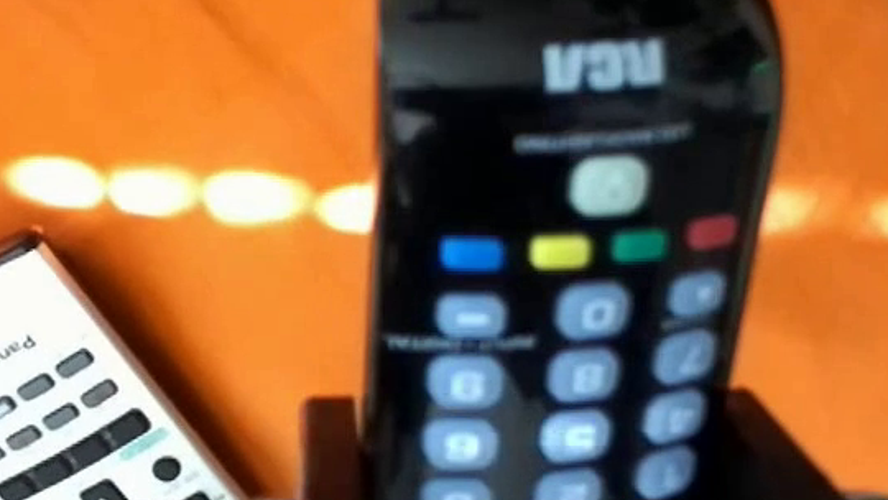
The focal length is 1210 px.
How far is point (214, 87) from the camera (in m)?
0.256
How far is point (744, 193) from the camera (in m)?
0.136
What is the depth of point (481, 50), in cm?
12.7
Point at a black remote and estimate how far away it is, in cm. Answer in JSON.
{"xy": [579, 48], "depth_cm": 12.7}
